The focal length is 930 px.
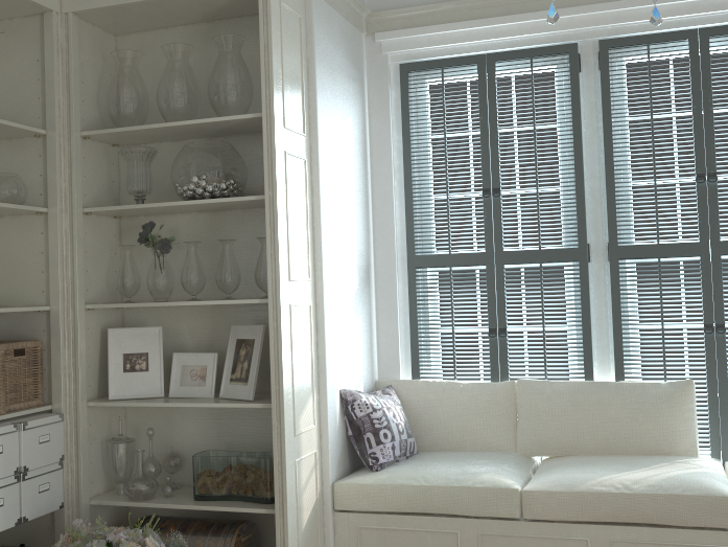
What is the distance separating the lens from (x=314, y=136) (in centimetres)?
393

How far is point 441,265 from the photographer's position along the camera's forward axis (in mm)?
4562

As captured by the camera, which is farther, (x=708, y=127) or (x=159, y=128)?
(x=708, y=127)

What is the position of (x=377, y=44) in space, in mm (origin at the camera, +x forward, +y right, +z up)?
(4690, 68, 1163)

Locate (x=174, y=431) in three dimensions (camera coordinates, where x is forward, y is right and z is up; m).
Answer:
(4.10, -0.84, -0.70)

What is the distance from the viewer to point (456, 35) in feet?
15.0

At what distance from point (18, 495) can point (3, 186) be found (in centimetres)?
121

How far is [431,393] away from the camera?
448 centimetres

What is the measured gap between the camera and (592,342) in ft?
14.5

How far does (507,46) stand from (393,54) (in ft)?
1.87

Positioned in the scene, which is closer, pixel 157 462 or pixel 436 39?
pixel 157 462

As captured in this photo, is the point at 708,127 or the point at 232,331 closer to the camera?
the point at 232,331

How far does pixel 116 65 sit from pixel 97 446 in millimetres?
1654

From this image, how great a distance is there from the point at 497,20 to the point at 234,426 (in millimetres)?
2285

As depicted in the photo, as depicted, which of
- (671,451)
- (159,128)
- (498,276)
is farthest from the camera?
(498,276)

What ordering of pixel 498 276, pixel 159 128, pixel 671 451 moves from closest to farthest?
pixel 159 128, pixel 671 451, pixel 498 276

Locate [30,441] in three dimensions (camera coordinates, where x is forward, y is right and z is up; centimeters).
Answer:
(352, -128, -65)

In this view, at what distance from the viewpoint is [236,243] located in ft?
13.2

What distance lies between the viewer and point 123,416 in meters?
4.16

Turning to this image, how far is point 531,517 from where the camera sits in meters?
3.68

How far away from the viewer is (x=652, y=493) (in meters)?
3.57

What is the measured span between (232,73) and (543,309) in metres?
1.82

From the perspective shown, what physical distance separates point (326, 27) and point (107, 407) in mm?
1938
